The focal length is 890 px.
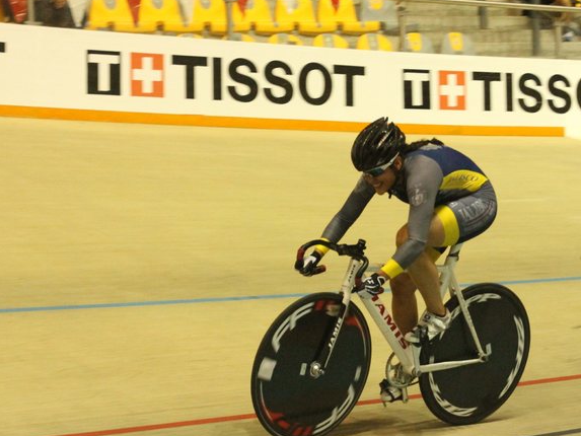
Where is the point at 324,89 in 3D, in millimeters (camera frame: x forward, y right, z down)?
(10069, 390, -1452)

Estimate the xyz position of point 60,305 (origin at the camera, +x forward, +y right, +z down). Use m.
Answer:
(4.97, -1.27, 0.49)

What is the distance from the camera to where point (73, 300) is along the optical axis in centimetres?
507

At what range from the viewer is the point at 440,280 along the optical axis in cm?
338

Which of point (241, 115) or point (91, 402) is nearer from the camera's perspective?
point (91, 402)

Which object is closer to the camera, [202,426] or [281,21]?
[202,426]

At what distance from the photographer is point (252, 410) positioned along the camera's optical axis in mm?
3638

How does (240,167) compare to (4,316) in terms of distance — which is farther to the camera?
(240,167)

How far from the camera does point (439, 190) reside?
128 inches

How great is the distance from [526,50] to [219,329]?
24.9 ft

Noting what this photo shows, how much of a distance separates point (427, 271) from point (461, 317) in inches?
14.6

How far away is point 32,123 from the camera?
8752mm

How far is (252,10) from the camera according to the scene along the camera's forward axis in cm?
964

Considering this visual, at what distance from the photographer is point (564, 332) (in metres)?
4.93

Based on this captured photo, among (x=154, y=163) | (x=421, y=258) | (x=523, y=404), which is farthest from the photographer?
(x=154, y=163)

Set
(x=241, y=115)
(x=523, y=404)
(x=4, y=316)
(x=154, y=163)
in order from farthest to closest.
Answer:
(x=241, y=115)
(x=154, y=163)
(x=4, y=316)
(x=523, y=404)

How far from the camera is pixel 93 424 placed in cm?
340

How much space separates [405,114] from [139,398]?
7278mm

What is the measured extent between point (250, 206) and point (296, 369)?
13.7 feet

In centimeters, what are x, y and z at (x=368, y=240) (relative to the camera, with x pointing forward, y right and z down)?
(665, 58, 17)

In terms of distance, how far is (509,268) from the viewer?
625 centimetres

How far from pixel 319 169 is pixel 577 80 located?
4642 millimetres

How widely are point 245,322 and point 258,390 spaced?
181cm
